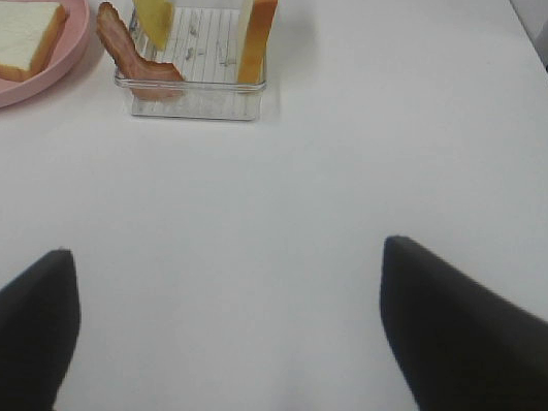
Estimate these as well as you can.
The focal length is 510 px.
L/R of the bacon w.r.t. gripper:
left
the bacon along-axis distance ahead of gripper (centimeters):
34.2
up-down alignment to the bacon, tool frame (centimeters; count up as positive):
0.4
